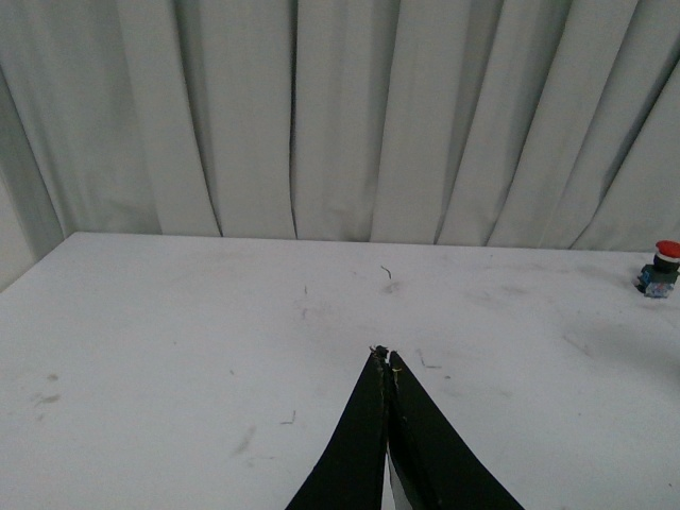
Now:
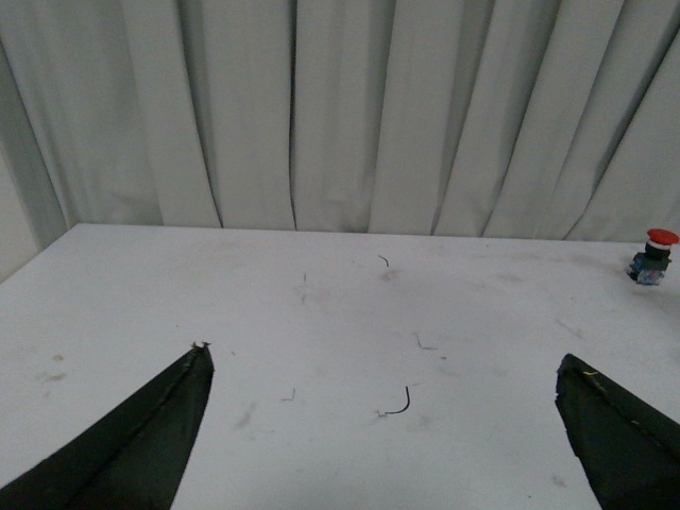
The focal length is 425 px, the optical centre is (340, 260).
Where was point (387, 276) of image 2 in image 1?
[389, 289]
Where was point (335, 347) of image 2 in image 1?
[336, 366]
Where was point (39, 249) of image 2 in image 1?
[35, 259]
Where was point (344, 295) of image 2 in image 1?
[346, 309]
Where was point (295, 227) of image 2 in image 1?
[296, 236]
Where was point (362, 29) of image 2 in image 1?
[365, 36]
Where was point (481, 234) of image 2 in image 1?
[486, 243]
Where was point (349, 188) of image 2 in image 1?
[350, 197]
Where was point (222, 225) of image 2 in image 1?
[221, 234]
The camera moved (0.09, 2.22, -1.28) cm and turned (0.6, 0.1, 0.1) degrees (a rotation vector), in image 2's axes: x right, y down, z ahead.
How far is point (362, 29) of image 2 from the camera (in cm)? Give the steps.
Same point in image 1: (365, 36)
Lens distortion: small
With the camera's turn undone = (365, 36) rotated by (-0.6, -0.1, -0.1) degrees = (364, 42)
Parallax in y = 42 - 29 = 13 px
Pixels from centre = 42 - 260 = -218 px
Depth = (focal length · move down - pixels from centre · move ahead) / parallax = (425 · 2.22 - (-218) · (-1.28)) / 13 = (943.5 - 279.04) / 13 = 664.46 / 13 = 51.1 cm
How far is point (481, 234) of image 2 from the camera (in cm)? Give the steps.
Same point in image 1: (486, 243)
Lens distortion: small
With the camera's turn undone = (486, 243) rotated by (-0.6, -0.1, -0.1) degrees = (485, 247)
Parallax in y = 247 - 234 = 13 px
Pixels from centre = 247 - 260 = -13 px
Depth = (focal length · move down - pixels from centre · move ahead) / parallax = (425 · 2.22 - (-13) · (-1.28)) / 13 = (943.5 - 16.64) / 13 = 926.86 / 13 = 71.3 cm
